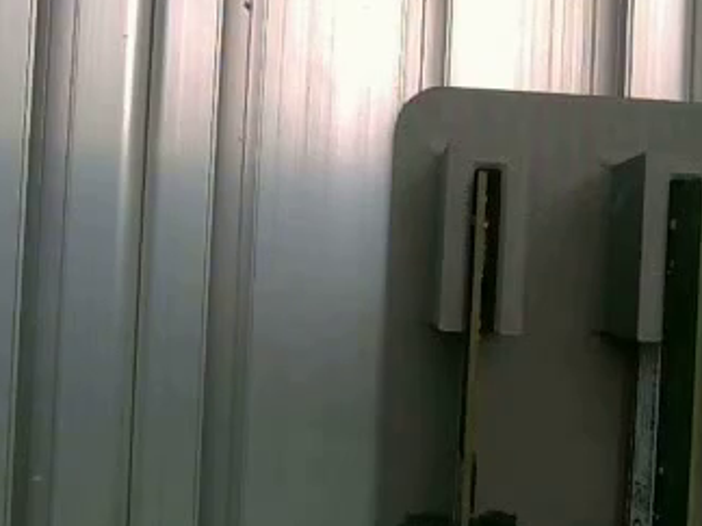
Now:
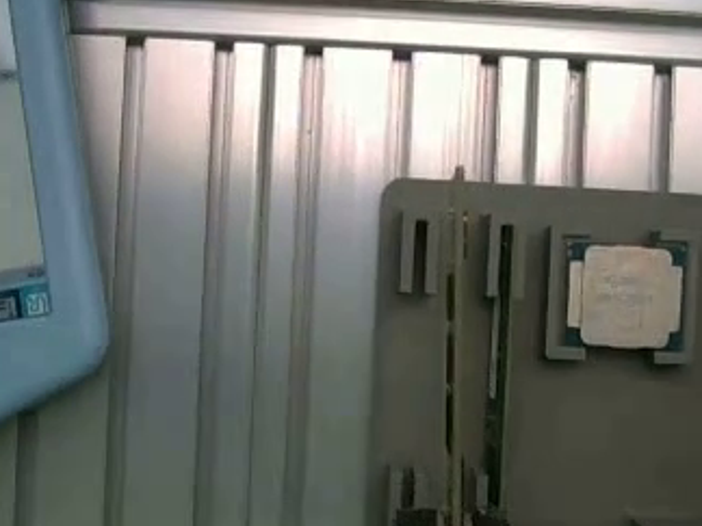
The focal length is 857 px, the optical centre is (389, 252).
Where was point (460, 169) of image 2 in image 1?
[555, 76]
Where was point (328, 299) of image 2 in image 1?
[283, 346]
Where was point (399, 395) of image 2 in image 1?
out of view
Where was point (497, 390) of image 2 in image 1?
out of view
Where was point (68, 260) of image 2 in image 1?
out of view
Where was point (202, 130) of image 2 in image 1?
out of view
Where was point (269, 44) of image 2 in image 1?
out of view
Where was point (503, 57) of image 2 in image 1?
out of view
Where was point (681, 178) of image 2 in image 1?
out of view
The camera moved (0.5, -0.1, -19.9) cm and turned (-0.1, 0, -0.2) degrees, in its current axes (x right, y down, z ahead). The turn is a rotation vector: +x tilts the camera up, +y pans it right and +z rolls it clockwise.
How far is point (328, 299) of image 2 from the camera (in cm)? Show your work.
In image 1: (283, 346)
Lens distortion: small
Corrected for the turn = (283, 346) rotated by (0.1, 0, 0.2) degrees = (283, 344)
Shift in x = 283 − 328 = -45 px
Pixels from centre = 283 − 389 = -106 px
Depth = (focal length × move right − pixels from centre × move ahead) / shift = (857 × 0.5 − (-106) × (-19.9)) / (-45) = (428.5 − 2109.4) / (-45) = -1680.9 / (-45) = 37.4 cm
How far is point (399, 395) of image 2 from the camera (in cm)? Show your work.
In image 1: out of view, so can't triangulate
Depth by eye ≈ 37.5 cm
